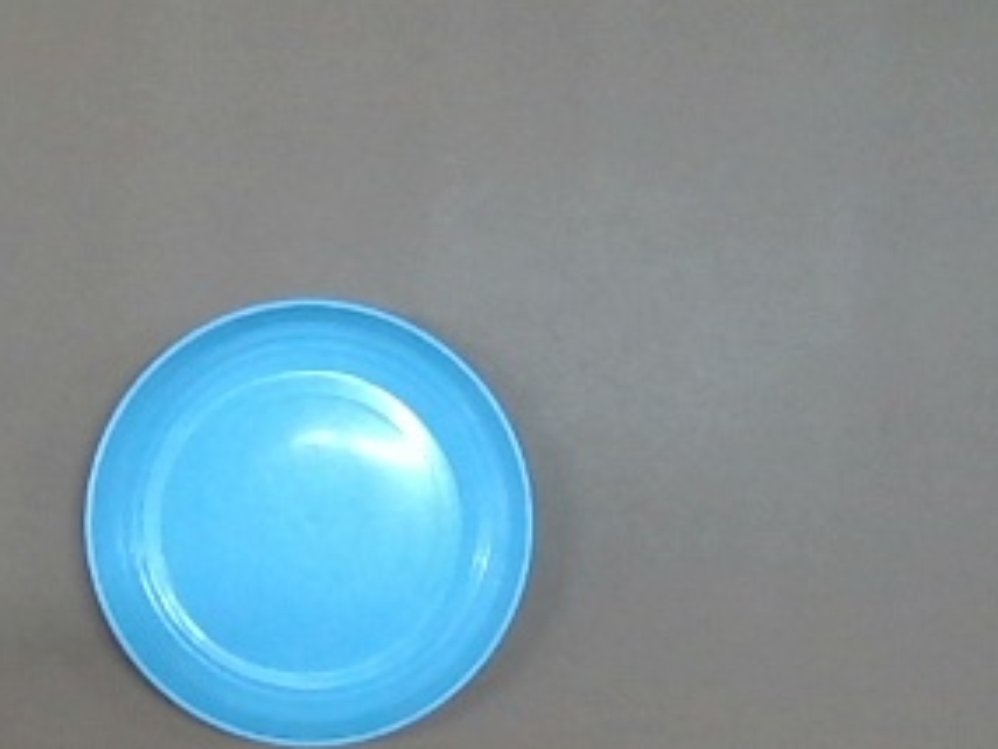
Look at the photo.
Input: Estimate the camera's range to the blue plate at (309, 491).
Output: Roughly 24 inches
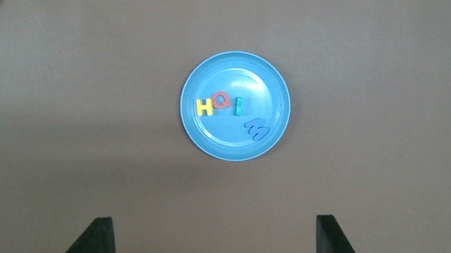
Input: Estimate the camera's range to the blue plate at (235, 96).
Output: Roughly 25 inches
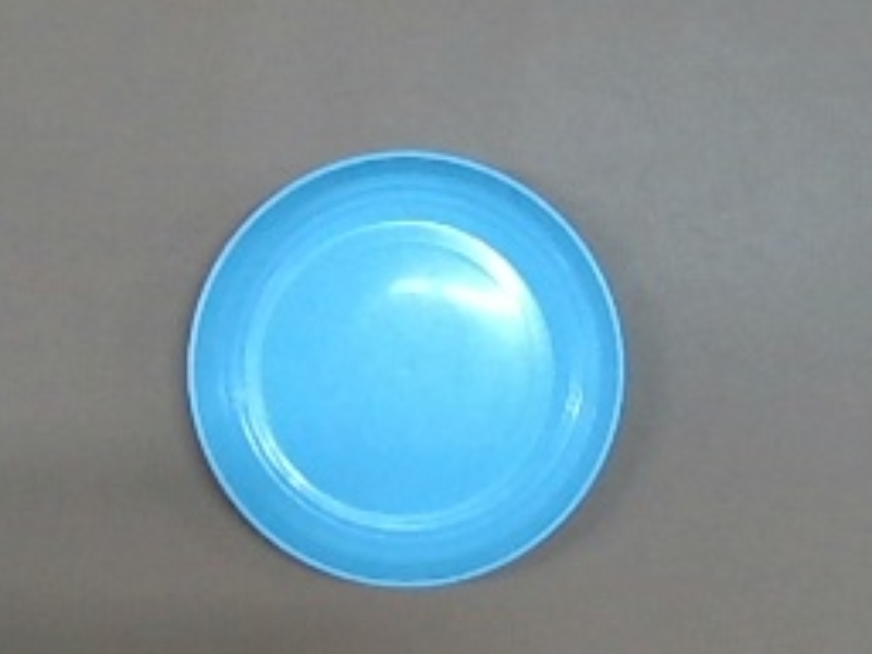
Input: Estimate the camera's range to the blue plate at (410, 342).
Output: Roughly 24 inches
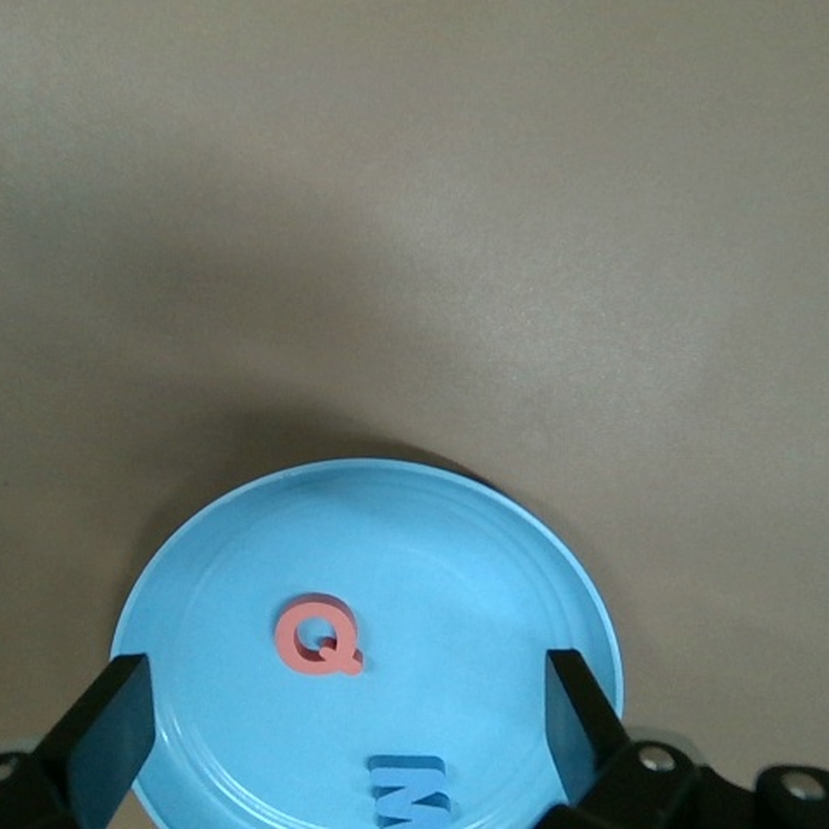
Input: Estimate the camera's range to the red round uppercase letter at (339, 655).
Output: Roughly 10 inches
